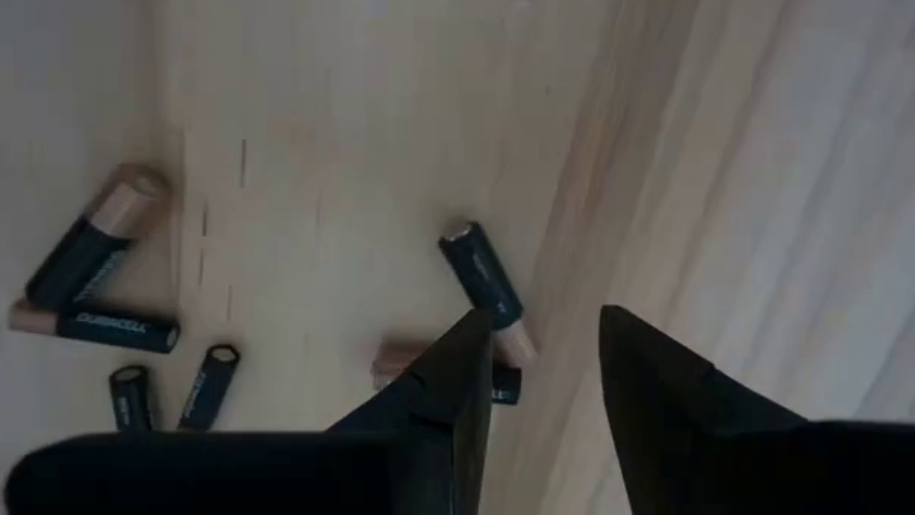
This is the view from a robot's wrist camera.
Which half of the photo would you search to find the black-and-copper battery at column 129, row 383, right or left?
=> left
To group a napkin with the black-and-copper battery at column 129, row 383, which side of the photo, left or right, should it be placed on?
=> left
